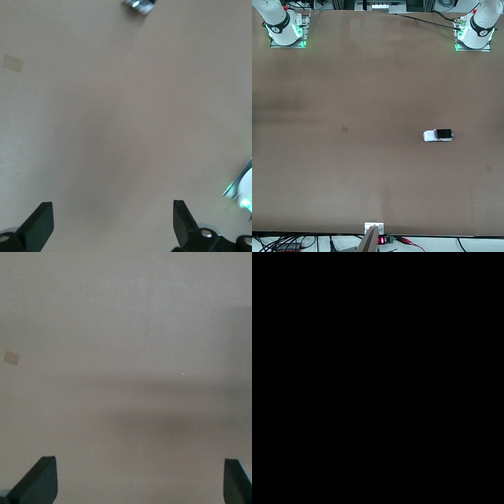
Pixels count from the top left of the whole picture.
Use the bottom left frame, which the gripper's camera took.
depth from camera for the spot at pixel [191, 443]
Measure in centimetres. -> Estimated at 60.2 centimetres.
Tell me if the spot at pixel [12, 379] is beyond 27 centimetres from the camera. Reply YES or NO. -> YES
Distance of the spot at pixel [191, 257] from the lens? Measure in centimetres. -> I'd estimate 53.9 centimetres.
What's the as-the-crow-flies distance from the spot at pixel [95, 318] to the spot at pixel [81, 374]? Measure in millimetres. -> I get 118 millimetres.
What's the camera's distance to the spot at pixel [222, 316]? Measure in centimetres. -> I'd say 54.9 centimetres.
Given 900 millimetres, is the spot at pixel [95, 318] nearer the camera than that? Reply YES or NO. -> YES
